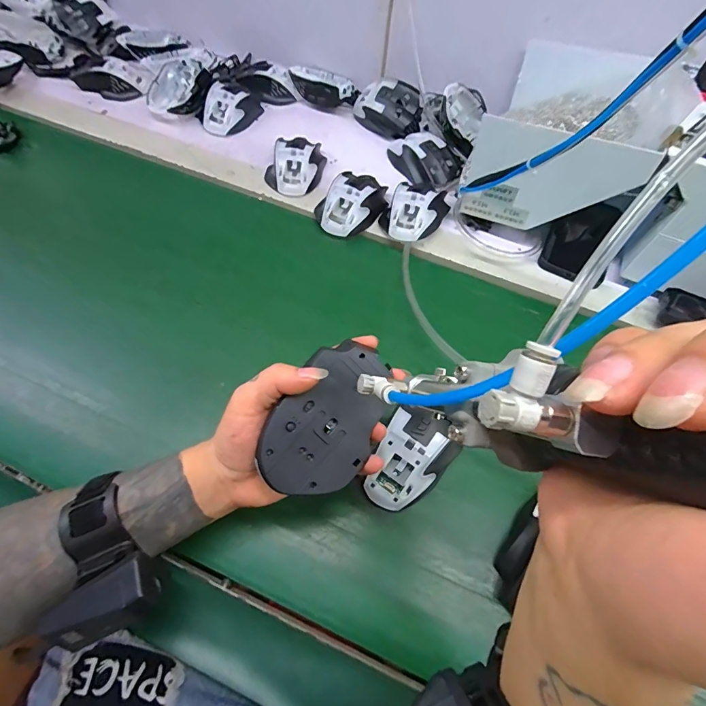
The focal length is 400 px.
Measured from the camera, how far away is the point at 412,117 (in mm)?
606

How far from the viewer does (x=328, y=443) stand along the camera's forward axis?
0.28 metres

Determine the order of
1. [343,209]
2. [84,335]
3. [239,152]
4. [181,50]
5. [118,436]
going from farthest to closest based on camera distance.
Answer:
[181,50] → [239,152] → [343,209] → [84,335] → [118,436]

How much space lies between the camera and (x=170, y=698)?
0.38 meters

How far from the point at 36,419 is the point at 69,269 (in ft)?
0.67

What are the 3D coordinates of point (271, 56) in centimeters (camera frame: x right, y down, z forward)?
(-17.1, -62.2, 84.6)

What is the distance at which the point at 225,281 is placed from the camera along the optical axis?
0.50 metres

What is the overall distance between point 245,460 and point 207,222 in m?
0.36

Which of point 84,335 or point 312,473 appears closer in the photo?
point 312,473

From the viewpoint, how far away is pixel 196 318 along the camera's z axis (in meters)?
0.47

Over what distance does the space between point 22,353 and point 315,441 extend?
0.36 metres

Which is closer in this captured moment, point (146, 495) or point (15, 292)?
point (146, 495)

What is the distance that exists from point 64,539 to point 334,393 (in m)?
0.20

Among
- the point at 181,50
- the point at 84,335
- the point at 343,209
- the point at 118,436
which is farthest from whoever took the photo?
the point at 181,50

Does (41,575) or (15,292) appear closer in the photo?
(41,575)

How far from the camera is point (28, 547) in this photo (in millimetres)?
259

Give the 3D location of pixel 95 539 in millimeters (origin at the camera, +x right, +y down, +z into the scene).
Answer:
(-169, 123, 265)

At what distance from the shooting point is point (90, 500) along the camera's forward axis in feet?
0.90

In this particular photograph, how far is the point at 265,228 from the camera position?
0.53 m

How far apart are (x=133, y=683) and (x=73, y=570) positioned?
0.680 feet

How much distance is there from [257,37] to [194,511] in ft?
3.06

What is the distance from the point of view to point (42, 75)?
680 millimetres

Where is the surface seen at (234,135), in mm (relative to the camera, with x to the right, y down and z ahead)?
(-181, -333, 615)
